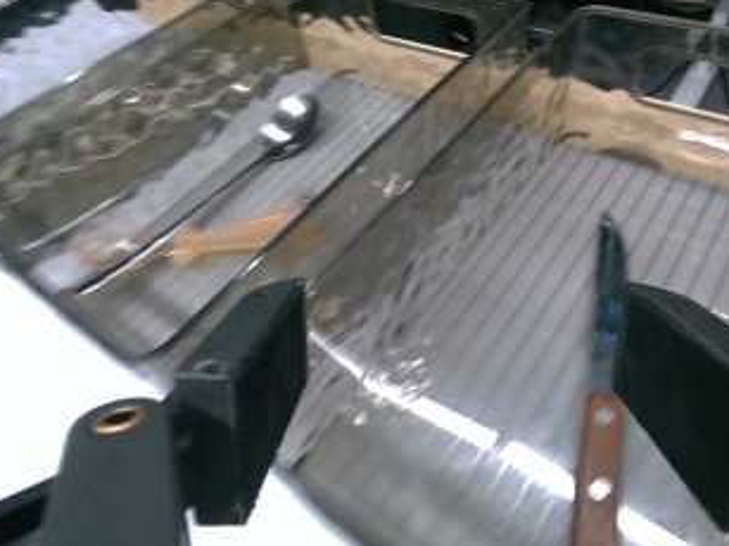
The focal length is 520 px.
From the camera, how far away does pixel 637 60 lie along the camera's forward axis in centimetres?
25.3

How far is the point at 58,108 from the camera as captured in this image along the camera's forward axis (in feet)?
0.939

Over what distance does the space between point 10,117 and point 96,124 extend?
41 mm

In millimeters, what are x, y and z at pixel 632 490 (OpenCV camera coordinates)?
(96, 78, 175)

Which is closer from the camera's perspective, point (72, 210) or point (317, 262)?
point (317, 262)

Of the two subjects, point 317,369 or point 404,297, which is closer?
point 317,369

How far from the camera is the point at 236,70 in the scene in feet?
1.141

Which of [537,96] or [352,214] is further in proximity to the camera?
[537,96]

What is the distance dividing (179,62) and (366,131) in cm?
12.0

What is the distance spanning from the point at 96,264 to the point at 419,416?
0.641 ft

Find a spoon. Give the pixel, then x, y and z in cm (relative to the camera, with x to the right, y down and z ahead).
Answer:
(276, 124), at (-5.4, -9.2, 32.7)

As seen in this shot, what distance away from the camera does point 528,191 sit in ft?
0.912

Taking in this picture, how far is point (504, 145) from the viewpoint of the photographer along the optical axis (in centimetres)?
24.5

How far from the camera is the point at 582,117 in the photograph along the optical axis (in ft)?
0.940

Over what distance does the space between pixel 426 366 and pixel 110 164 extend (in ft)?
0.746

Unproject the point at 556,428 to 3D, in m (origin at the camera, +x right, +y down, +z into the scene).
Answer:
(0.076, 0.061, 0.196)

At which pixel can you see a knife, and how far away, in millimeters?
(599, 383), 203 millimeters

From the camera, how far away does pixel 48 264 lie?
0.311 metres

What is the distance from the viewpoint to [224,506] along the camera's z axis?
0.235 ft
